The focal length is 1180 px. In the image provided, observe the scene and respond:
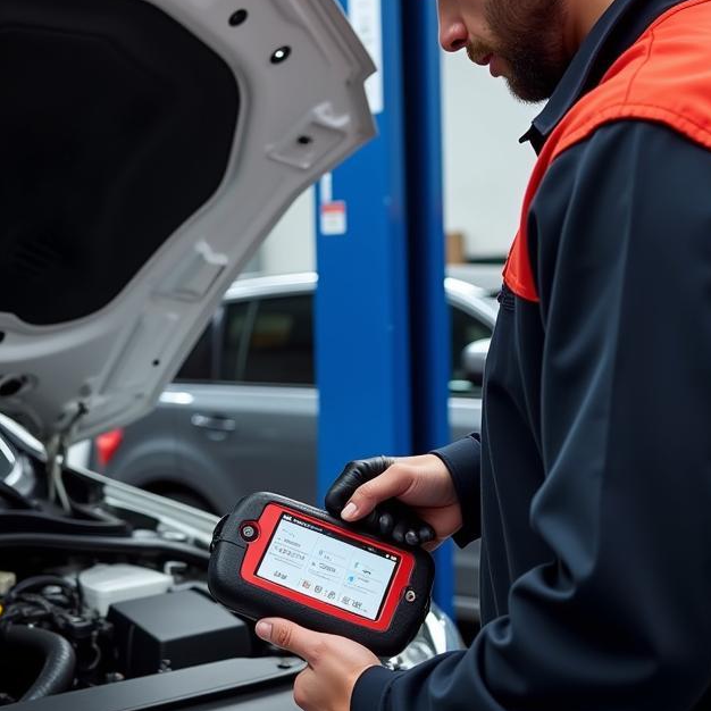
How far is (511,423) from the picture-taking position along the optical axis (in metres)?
1.08

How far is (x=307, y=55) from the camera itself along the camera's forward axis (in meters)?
2.08

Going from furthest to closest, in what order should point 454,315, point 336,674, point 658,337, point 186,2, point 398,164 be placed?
point 454,315, point 398,164, point 186,2, point 336,674, point 658,337

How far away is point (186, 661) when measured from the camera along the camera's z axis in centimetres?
203

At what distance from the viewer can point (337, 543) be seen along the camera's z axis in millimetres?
1349

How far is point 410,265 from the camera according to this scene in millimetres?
3367

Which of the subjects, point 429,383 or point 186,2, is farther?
point 429,383

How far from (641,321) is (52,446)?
199cm

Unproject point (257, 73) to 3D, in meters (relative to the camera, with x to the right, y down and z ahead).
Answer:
(-0.18, -0.51, 2.10)

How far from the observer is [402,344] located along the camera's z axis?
130 inches

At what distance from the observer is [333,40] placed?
2.04m

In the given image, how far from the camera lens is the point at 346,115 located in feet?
7.27

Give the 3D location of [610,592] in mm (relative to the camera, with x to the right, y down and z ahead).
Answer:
(181, 168, 853)

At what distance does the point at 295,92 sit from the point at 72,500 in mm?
1090

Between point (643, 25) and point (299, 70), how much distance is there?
3.78 feet

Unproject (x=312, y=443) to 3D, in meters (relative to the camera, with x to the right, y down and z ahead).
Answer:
(-0.18, 0.37, 4.99)

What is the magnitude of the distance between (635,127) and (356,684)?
1.75 feet

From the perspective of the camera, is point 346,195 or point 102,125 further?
point 346,195

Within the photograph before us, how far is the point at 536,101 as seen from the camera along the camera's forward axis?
1.25 meters

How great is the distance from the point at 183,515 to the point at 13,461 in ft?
1.40

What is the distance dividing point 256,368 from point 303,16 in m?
3.47

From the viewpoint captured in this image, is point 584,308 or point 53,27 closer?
point 584,308

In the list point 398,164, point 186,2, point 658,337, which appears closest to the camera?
point 658,337
